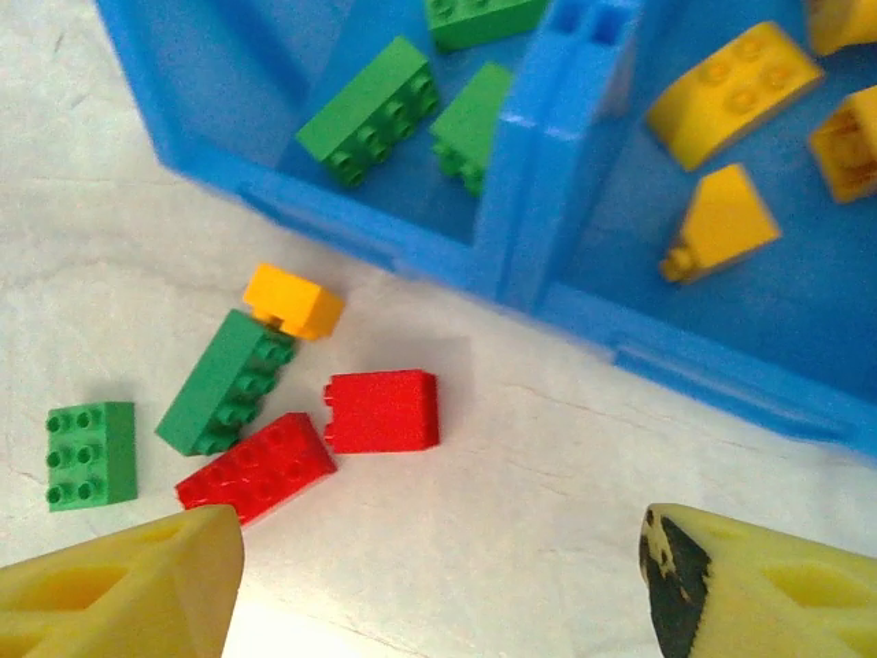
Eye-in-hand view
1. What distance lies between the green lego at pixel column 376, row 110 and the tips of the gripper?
Approximately 18.9 centimeters.
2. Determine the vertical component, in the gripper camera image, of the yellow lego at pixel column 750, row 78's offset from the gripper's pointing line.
Up 6.9 centimeters.
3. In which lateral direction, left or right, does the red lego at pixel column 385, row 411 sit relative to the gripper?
Left.
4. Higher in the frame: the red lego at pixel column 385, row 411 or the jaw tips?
The red lego at pixel column 385, row 411.
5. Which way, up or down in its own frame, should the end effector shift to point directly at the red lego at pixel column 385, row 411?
Down.
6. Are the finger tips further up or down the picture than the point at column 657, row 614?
Up.
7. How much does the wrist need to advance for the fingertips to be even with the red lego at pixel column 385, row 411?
Approximately 10.7 centimeters.
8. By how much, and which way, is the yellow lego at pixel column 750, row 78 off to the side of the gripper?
Right 12.3 centimeters.
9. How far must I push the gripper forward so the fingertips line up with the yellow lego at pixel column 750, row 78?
Approximately 16.5 centimeters.
